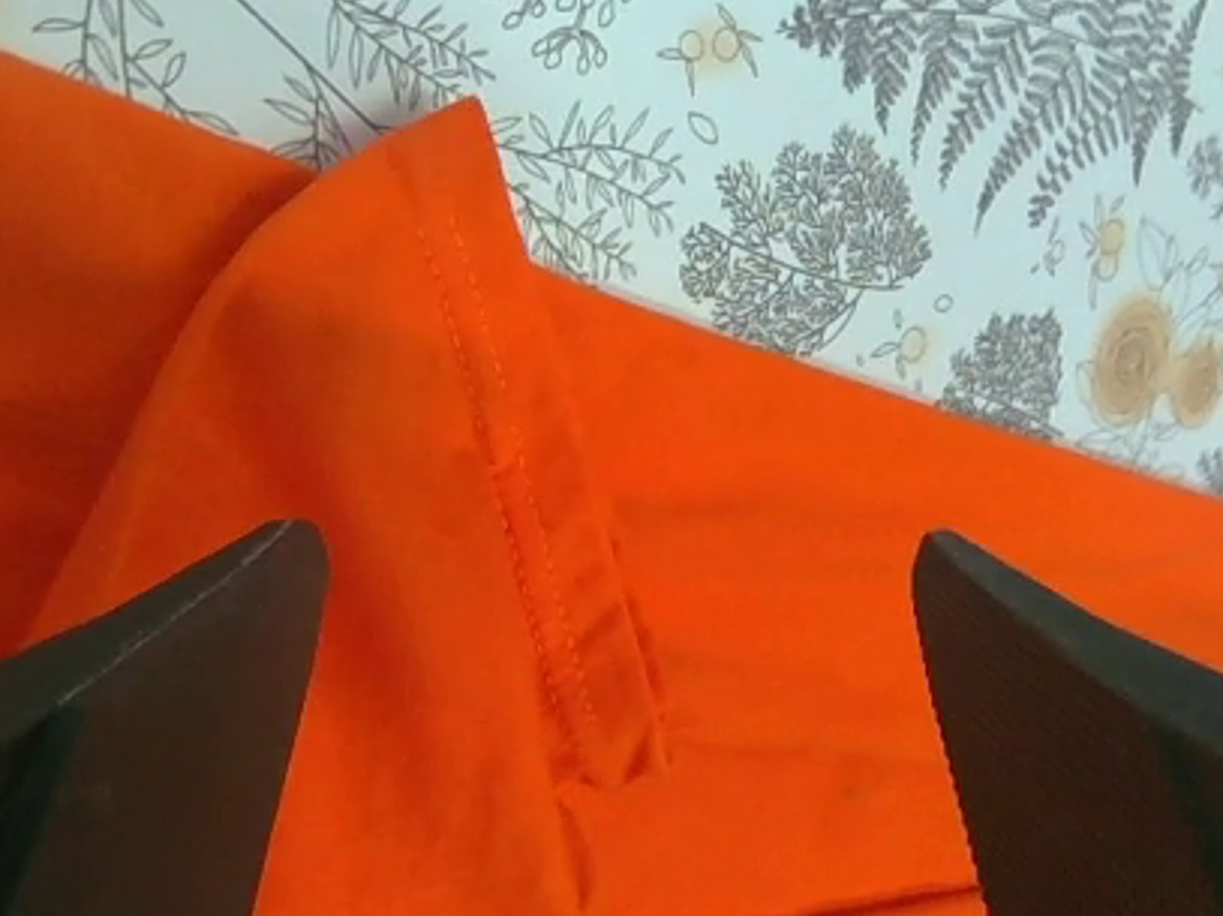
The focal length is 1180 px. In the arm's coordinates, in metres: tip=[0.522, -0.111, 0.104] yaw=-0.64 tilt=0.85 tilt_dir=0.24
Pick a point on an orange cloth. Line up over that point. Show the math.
Orange cloth: at (620, 848)
Spot straight below the gripper: (372, 427)
Error right in the image ≈ 0.058 m
Error up in the image ≈ -0.113 m
Image right, in the arm's axes = (cos(yaw), sin(yaw)) = (cos(-0.64), sin(-0.64)) = (0.802, -0.597)
Image up, in the arm's axes = (-sin(yaw), cos(yaw)) = (0.597, 0.802)
Move = error right × image right + error up × image up = 0.058 × (0.802, -0.597) + (-0.113) × (0.597, 0.802) = (-0.021, -0.125) m
Goal = tip + move = (0.522, -0.111) + (-0.021, -0.125) = (0.501, -0.236) m
Length of the move = √((-0.021)² + (-0.125)²) = 0.127 m
Already lined up (within 0.02 m)? 0.127 ≥ 0.02, so no
